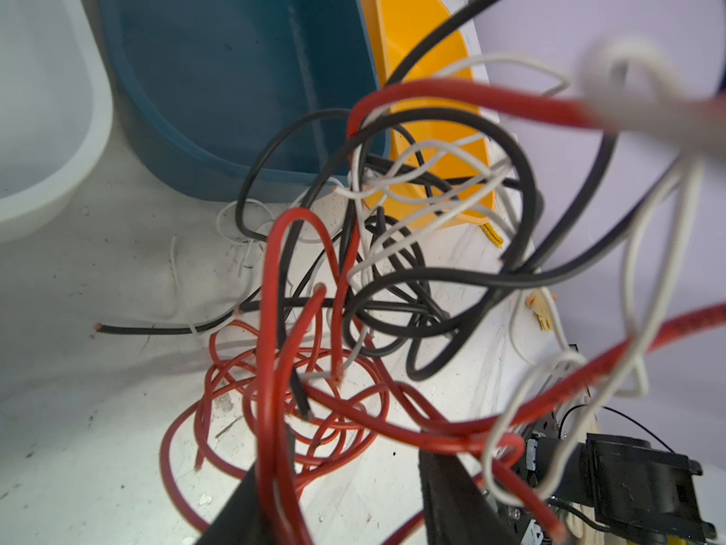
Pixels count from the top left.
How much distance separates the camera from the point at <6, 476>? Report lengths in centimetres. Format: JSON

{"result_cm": 12.3}

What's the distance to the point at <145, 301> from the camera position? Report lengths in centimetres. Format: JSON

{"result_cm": 16.3}

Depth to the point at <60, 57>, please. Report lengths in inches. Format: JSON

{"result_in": 4.9}

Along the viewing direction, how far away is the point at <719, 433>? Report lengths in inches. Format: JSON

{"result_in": 20.0}

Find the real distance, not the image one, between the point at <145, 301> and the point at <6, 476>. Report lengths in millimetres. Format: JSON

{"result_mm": 79}

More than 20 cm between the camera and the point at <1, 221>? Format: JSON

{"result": false}

